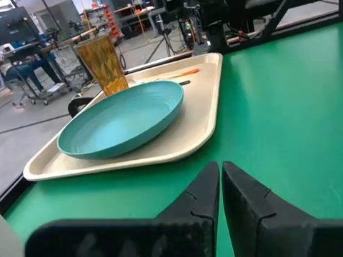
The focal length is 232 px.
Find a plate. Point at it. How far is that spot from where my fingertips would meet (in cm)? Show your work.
Where the fingertips would meet: at (220, 171), depth ≈ 11.0 cm
Plate: at (123, 117), depth ≈ 56.1 cm
Ahead = object depth - fingertip depth = 56.1 - 11.0 = 45.1 cm
Right of the fingertips ≈ -19.5 cm
Down from the fingertips ≈ -5.2 cm
Straight-line distance = sqrt(ahead^2 + right^2 + down^2) = sqrt(45.1^2 + (-19.5)^2 + (-5.2)^2) = 49.4 cm
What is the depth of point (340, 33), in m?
0.694
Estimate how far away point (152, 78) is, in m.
0.829
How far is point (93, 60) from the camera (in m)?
0.621
